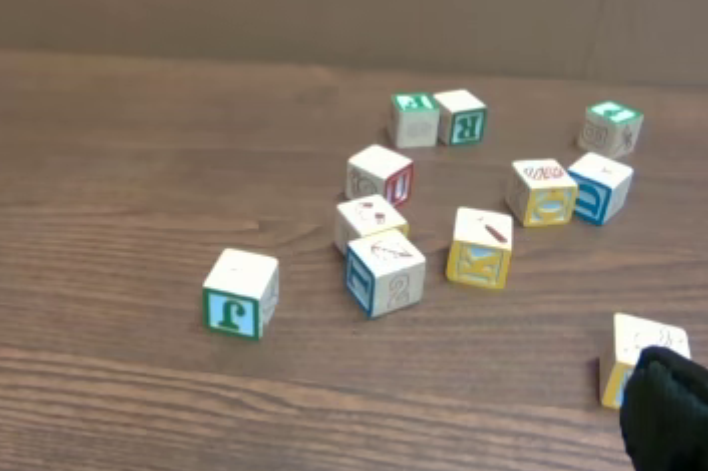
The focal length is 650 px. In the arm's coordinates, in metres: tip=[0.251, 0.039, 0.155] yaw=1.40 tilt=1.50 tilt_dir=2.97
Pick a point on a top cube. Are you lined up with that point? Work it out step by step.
Top cube: pixel (610, 125)
Spot straight below the gripper: below the picture
Error right in the picture ≈ 0.236 m
Error up in the picture ≈ 0.344 m
Picture right, in the arm's axes = (cos(yaw), sin(yaw)) = (cos(1.40), sin(1.40)) = (0.170, 0.985)
Picture up, in the arm's axes = (-sin(yaw), cos(yaw)) = (-0.985, 0.170)
Move = error right · picture right + error up · picture up = 0.236 · (0.170, 0.985) + 0.344 · (-0.985, 0.170) = (-0.299, 0.291) m
New position = tip + move = (0.251, 0.039) + (-0.299, 0.291) = (-0.048, 0.330) m
Distance to move = √((-0.299)² + 0.291²) = 0.417 m
Lined up (within 0.02 m)? 0.417 ≥ 0.02, so no
